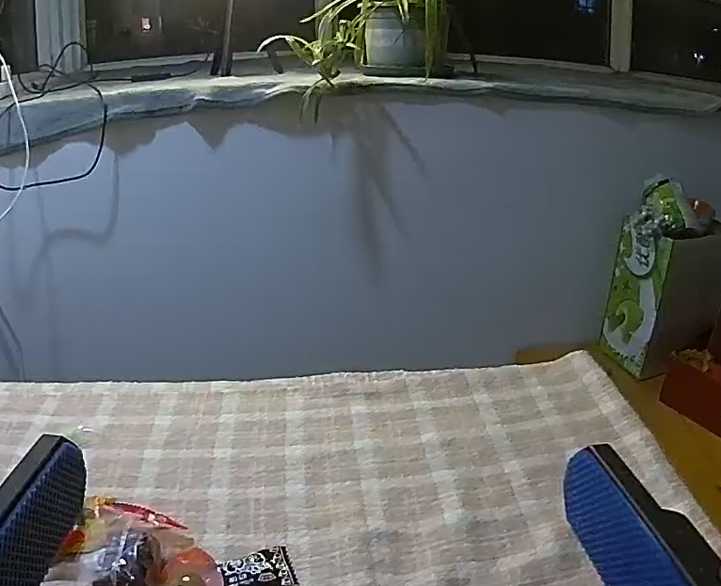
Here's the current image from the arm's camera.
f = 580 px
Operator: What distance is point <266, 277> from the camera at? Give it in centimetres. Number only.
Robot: 85.1
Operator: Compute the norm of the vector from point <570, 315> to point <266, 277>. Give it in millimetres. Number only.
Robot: 515
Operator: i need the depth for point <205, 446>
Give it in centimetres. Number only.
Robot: 37.4
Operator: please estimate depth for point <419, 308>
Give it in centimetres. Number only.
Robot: 90.8
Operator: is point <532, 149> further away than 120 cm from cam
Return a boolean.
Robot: false
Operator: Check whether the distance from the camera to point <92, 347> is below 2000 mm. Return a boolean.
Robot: true
